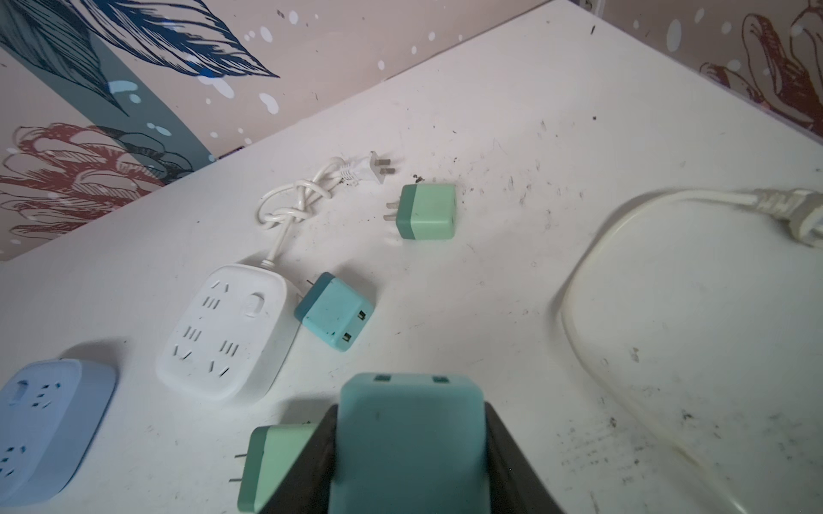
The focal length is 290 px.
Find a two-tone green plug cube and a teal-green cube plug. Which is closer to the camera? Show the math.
Two-tone green plug cube: at (427, 206), depth ≈ 23.5 cm
Teal-green cube plug: at (332, 311), depth ≈ 21.0 cm
Depths: 21.0 < 23.5
Answer: teal-green cube plug
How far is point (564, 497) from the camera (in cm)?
15.2
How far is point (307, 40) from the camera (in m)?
0.368
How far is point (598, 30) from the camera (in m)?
0.327
